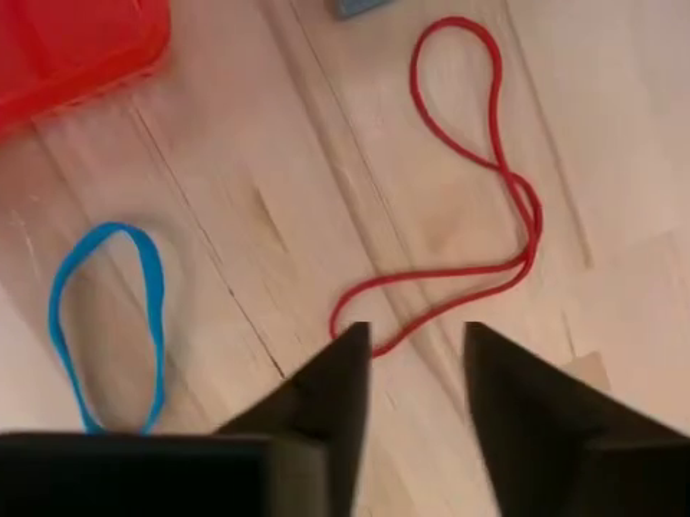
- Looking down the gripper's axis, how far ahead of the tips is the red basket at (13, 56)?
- 4.7 cm.
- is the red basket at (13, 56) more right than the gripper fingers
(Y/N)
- N.
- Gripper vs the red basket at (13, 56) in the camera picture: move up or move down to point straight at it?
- Up.
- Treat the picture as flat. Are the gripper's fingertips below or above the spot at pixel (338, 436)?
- Above.
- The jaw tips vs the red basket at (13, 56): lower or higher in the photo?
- Lower.
